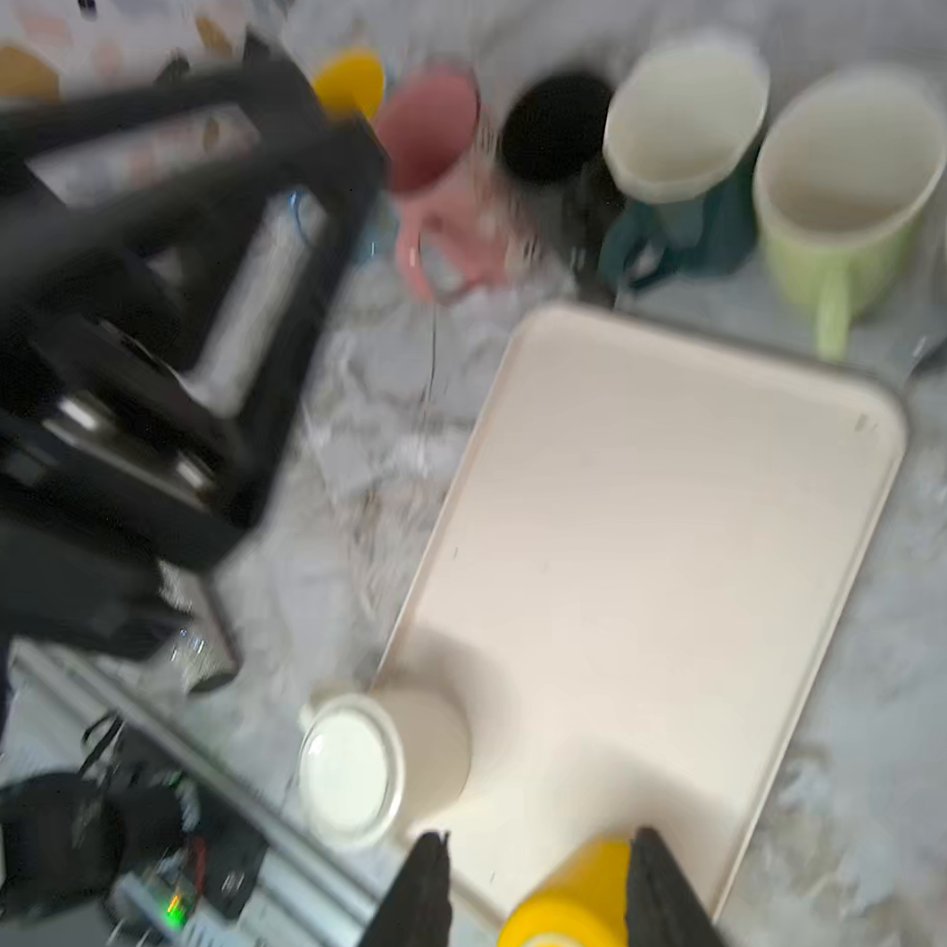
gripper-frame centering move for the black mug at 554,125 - right 2 cm, up 13 cm
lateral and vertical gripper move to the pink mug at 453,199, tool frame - left 5 cm, up 9 cm
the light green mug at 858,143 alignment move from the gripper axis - right 17 cm, up 11 cm
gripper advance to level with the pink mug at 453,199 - 36 cm
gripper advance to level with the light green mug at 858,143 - 29 cm
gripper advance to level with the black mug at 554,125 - 40 cm
